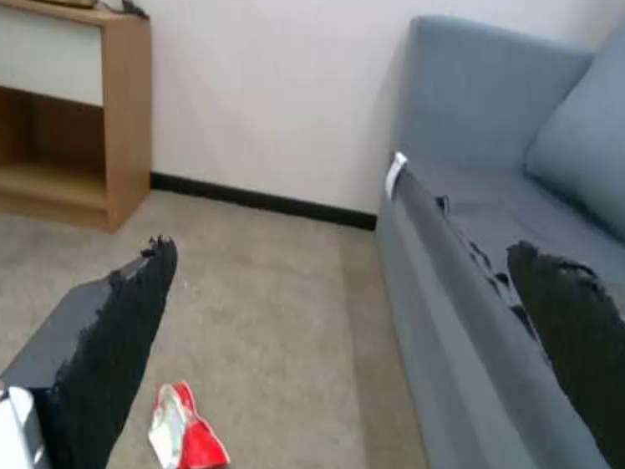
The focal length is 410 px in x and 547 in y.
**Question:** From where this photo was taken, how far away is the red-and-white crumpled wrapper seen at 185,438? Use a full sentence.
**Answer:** The distance between the lens and the red-and-white crumpled wrapper seen at 185,438 is 64 cm.

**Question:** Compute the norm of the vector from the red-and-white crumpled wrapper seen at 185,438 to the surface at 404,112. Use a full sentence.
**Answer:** The real-world distance between the red-and-white crumpled wrapper seen at 185,438 and the surface at 404,112 is approximately 95 cm.

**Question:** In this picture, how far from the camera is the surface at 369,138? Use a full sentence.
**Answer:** The depth of the surface at 369,138 is 142 cm.

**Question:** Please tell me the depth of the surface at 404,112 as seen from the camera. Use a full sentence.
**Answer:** The camera is separated from the surface at 404,112 by 126 cm.

